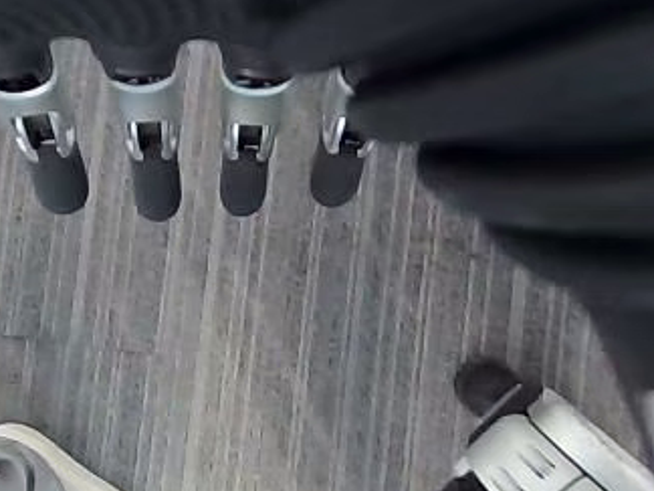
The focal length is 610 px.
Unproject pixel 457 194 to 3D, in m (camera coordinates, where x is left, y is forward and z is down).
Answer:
(-0.019, 0.095, -0.008)

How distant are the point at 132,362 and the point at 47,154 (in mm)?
546

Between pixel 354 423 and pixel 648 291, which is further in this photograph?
pixel 354 423

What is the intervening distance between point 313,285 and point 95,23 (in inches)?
21.55

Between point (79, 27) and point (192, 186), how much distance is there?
0.58 meters

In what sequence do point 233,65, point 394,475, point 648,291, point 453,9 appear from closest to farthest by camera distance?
point 453,9 → point 648,291 → point 233,65 → point 394,475

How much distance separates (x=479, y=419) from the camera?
60.1 cm

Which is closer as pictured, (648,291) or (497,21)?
(497,21)

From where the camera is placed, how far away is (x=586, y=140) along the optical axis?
79 millimetres

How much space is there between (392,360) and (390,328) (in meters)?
0.03

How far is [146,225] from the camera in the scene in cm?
65.0

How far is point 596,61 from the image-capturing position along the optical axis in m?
0.07

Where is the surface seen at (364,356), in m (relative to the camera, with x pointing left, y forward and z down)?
(-0.036, 0.615, 0.108)

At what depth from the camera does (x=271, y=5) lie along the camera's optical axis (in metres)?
0.07

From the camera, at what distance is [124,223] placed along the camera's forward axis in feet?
2.14

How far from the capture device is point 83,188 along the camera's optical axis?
154 mm

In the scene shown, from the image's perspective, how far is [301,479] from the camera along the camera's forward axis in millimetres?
617

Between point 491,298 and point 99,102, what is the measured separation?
46.8 cm

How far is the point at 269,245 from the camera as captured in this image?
0.63 meters

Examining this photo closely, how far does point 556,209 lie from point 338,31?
0.138ft

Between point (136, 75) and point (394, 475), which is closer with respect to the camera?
point (136, 75)

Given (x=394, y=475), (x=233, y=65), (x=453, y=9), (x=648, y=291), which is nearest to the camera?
(x=453, y=9)

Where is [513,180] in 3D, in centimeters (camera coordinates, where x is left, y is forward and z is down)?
(-2.6, 8.9, -0.9)
